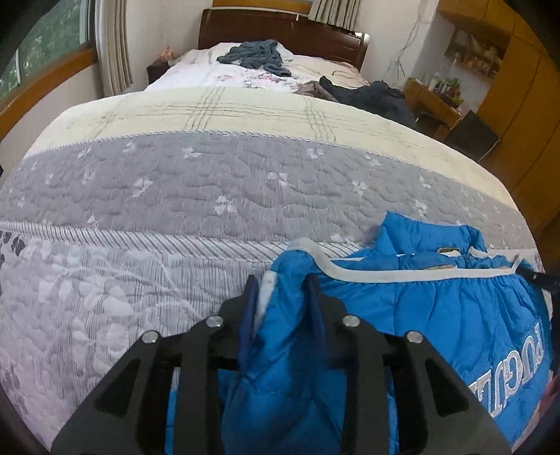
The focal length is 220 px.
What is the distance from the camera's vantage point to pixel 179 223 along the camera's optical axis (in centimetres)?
15.9

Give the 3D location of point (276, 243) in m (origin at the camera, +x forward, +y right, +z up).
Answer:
(0.166, -0.003, -0.010)

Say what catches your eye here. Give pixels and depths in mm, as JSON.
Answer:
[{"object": "cream blanket", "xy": [228, 112], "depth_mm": 269}, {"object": "quilt", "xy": [175, 196], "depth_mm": 173}]

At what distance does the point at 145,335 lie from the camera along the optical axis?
0.203 feet

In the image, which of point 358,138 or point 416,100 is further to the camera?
point 416,100

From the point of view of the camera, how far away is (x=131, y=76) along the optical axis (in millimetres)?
1101

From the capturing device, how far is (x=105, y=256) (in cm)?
12.9

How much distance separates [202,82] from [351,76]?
135.0 cm

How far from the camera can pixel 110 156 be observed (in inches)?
7.34

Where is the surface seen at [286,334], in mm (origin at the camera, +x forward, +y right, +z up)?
(97, 3, -51)

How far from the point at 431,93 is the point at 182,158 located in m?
2.583

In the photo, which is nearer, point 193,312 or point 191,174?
point 193,312

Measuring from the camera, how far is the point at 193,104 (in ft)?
0.900

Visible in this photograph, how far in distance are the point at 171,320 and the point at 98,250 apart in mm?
89

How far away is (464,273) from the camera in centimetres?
13.6

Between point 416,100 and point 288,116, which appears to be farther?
point 416,100

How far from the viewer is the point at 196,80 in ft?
3.341

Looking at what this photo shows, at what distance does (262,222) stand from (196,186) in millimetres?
71
